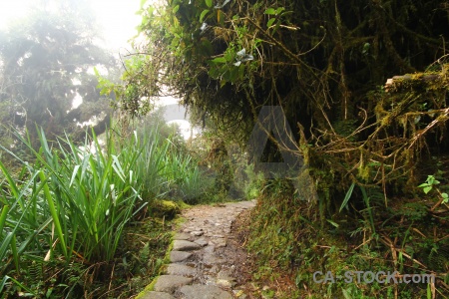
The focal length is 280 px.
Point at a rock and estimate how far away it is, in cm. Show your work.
Pixel: (171, 283)
Endpoints: (155, 286), (192, 279)
Apparent size = sqrt((192 - 155)**2 + (286 - 279)**2) = 38 px
Actual size ~ 36.7 cm
Depth = focal length * actual size / apparent size = 280 * 36.7 / 38 = 270.4 cm
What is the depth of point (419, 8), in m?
2.505
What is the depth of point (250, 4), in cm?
276.7
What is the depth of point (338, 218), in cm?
252.4
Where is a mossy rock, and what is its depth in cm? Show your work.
Pixel: (165, 208)
Endpoints: (151, 207), (180, 210)
Apparent size = sqrt((180 - 151)**2 + (210 - 207)**2) = 29 px
Actual size ~ 44.5 cm
Depth = focal length * actual size / apparent size = 280 * 44.5 / 29 = 429.7 cm
